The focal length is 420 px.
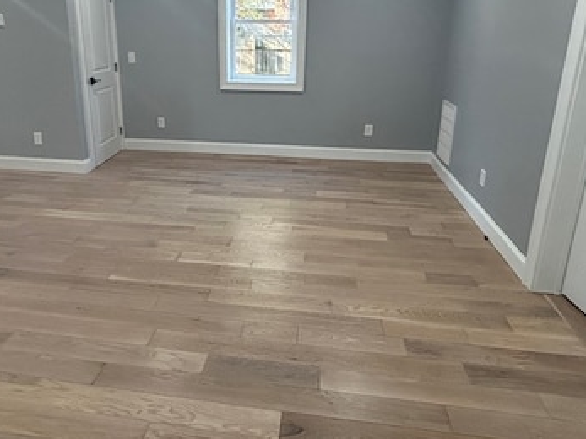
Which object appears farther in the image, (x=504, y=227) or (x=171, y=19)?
(x=171, y=19)

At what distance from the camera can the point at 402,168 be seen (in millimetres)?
4608

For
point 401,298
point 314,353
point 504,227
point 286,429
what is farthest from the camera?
point 504,227

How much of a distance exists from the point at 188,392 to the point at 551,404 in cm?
144

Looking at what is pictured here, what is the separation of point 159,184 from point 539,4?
322 cm

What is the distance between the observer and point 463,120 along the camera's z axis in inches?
147

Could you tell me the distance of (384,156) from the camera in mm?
4789

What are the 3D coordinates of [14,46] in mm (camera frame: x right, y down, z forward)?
(-2724, -1686, 3600)

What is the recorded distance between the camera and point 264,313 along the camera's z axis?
2.28 metres

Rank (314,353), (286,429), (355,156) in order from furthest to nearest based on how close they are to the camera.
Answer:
(355,156)
(314,353)
(286,429)

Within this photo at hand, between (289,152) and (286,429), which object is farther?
(289,152)

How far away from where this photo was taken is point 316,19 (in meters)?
4.23

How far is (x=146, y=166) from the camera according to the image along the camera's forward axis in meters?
4.36

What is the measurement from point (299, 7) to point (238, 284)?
315 centimetres

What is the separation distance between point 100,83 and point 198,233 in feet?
7.83

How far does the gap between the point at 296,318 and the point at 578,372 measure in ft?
4.03

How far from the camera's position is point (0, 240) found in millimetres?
2782

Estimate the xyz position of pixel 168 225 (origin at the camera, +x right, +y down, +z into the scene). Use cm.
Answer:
(-96, 2, 313)

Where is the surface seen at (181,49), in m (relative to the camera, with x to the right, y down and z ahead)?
(-1.28, -1.95, 4.41)

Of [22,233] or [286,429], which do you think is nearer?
[286,429]

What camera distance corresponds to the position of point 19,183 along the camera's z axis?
3768 millimetres

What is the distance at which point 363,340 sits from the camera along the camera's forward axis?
2.15 metres

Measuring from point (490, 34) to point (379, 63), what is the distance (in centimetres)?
141
